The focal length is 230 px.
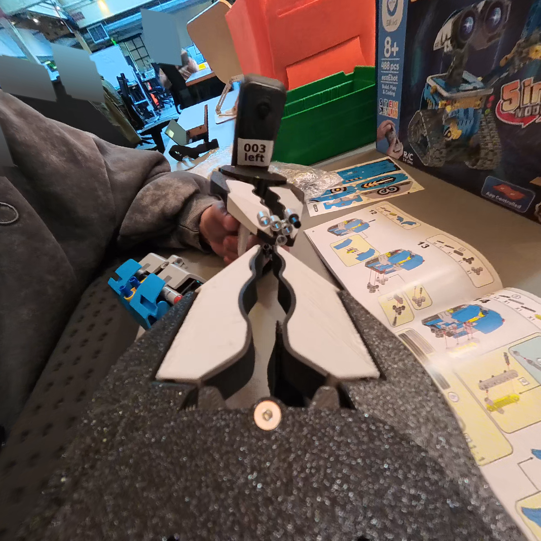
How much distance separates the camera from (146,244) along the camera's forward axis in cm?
39.2

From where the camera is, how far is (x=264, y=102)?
216mm

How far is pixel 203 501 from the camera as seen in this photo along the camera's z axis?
40 millimetres

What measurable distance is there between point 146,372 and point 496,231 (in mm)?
350

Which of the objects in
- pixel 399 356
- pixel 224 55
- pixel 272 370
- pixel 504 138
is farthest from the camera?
pixel 224 55

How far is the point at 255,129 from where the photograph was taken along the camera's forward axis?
9.25 inches

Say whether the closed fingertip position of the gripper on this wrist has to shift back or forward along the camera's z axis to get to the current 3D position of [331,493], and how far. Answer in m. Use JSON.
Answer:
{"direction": "back", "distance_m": 0.111}

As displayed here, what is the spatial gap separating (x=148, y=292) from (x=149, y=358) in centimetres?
8.9

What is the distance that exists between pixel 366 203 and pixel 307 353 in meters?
0.332

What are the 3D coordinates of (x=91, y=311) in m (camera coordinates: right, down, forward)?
(-0.236, 0.054, 0.299)

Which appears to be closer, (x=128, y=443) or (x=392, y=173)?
(x=128, y=443)

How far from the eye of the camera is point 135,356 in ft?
0.226

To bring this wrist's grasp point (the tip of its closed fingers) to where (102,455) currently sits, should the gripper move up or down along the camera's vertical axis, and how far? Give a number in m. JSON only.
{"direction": "down", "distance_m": 0.055}

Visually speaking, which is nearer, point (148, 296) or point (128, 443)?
point (128, 443)

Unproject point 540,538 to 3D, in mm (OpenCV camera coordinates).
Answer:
(137, 136, 115)

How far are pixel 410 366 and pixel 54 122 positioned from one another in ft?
1.480

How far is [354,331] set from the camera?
7.7 cm

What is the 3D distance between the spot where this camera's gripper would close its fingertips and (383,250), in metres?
0.167

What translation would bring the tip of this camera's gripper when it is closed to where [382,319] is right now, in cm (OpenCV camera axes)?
(10.4, 6.0, 5.5)

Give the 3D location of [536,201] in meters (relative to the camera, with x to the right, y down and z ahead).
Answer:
(0.279, -0.073, 0.238)

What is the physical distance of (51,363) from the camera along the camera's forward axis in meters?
0.257

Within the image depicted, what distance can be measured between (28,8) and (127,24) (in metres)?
1.502

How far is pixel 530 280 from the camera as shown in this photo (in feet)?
0.680

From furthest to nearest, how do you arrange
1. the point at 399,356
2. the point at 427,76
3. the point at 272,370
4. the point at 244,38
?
the point at 244,38
the point at 427,76
the point at 272,370
the point at 399,356

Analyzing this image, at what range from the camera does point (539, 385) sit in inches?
5.88

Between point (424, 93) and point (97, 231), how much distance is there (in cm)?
48.3

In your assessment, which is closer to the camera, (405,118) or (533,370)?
(533,370)
